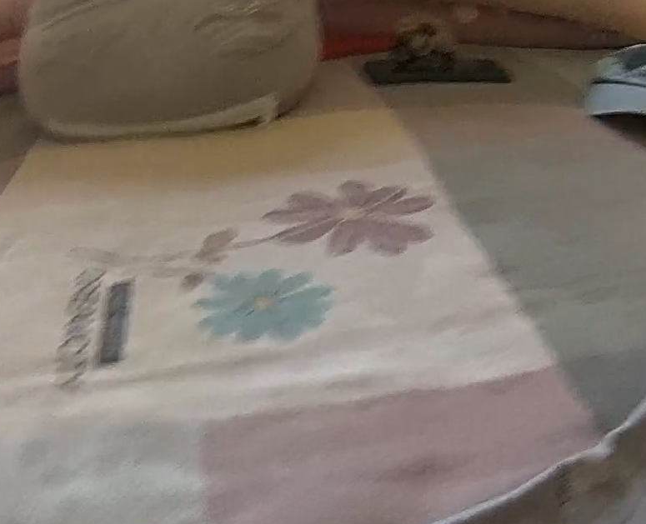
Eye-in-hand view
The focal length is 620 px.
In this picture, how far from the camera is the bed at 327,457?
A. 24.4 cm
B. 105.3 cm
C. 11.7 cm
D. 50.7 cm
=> A.
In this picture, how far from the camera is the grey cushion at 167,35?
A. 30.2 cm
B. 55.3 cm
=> B.
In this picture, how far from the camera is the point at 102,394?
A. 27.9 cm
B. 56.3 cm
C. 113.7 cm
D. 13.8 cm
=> A.
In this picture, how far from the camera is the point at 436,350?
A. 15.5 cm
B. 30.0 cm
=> B.
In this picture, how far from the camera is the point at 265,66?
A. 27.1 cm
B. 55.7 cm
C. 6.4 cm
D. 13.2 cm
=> B.
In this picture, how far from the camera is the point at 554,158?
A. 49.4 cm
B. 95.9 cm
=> A.
